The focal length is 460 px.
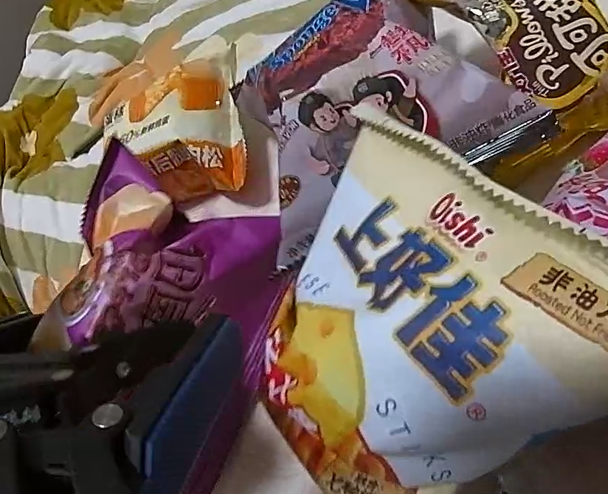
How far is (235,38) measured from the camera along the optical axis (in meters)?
0.650

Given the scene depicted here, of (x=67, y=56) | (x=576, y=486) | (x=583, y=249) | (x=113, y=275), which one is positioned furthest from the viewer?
(x=67, y=56)

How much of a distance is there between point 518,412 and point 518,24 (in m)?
0.126

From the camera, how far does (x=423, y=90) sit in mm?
127

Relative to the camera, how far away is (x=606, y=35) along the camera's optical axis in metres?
0.116

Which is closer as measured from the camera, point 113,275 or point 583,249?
point 583,249

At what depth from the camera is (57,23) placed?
85.5 centimetres

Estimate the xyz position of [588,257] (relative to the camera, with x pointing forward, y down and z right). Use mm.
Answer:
(61, 3, 44)

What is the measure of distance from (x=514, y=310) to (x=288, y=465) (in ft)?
0.355

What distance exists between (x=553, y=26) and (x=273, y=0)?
61.4 centimetres

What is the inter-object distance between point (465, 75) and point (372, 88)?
3.0cm

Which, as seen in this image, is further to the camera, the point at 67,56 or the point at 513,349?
the point at 67,56

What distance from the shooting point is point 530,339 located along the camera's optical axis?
0.209 feet

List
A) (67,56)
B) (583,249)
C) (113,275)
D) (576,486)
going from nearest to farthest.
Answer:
(583,249) → (576,486) → (113,275) → (67,56)

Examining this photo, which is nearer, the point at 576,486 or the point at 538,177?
the point at 576,486

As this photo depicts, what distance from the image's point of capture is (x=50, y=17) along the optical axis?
861mm

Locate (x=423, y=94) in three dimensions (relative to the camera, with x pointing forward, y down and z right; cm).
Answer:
(12.7, -4.6, 3.5)

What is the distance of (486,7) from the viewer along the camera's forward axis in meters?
0.134

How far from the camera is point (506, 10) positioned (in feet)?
0.427

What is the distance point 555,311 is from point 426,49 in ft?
0.323

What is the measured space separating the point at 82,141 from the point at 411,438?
803 mm

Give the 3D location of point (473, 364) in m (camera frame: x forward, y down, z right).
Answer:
(0.069, 0.020, 0.027)

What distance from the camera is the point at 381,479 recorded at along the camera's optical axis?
8.7 centimetres
